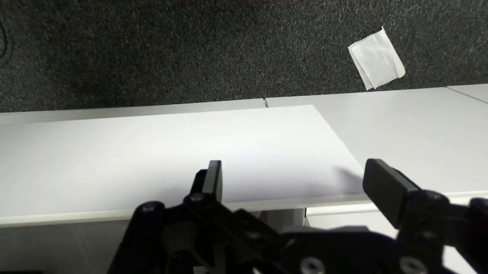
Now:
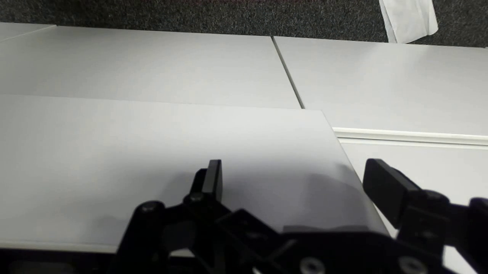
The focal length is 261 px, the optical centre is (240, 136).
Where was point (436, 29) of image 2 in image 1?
[403, 71]
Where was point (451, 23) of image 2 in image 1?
[416, 65]
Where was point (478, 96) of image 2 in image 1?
[431, 150]
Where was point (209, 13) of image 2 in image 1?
[208, 81]
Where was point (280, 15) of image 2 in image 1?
[268, 75]
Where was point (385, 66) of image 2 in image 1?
[359, 124]
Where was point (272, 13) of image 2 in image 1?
[261, 75]
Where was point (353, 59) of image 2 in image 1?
[333, 119]
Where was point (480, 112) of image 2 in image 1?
[430, 169]
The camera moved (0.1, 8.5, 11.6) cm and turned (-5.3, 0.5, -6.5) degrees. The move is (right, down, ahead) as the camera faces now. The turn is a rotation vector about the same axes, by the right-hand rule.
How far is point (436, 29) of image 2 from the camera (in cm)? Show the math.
Match in image 1: (403, 71)
Lens distortion: small
Corrected for the turn = (403, 71) rotated by (5.3, -0.5, 6.5) degrees = (412, 65)
Shift in y = 65 - 29 = 36 px
Pixels from centre = 65 - 136 = -71 px
Depth = (focal length · move down - pixels from centre · move ahead) / shift = (261 · 8.5 - (-71) · 11.6) / 36 = (2218.5 - (-823.6)) / 36 = 3042.1 / 36 = 84.5 cm
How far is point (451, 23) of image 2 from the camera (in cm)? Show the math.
Match in image 1: (416, 65)
Lens distortion: small
Corrected for the turn = (416, 65) rotated by (5.3, -0.5, 6.5) degrees = (426, 60)
Shift in y = 60 - 23 = 37 px
Pixels from centre = 60 - 136 = -76 px
Depth = (focal length · move down - pixels from centre · move ahead) / shift = (261 · 8.5 - (-76) · 11.6) / 37 = (2218.5 - (-881.6)) / 37 = 3100.1 / 37 = 83.8 cm
